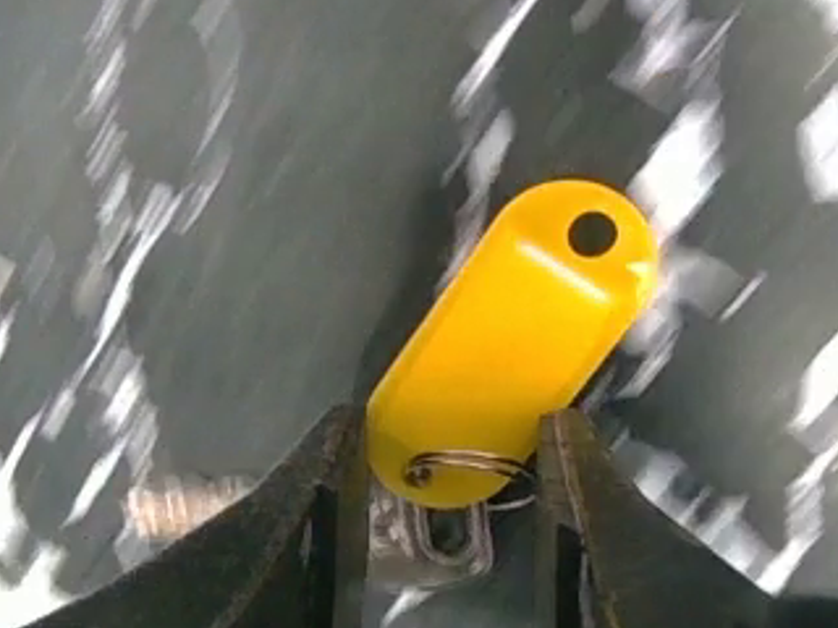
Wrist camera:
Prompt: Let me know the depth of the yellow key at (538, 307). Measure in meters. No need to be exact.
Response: Roughly 0.14 meters.

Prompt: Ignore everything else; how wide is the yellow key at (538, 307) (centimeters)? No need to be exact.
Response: My estimate is 2 centimeters.

